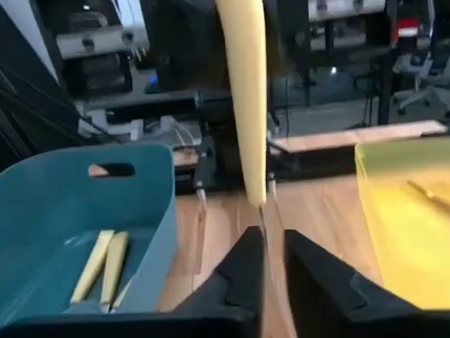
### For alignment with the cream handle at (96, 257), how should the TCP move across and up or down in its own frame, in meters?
It's 0.181 m to the left and 0.156 m down.

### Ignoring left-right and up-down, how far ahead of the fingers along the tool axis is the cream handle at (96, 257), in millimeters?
That'd be 228 mm.

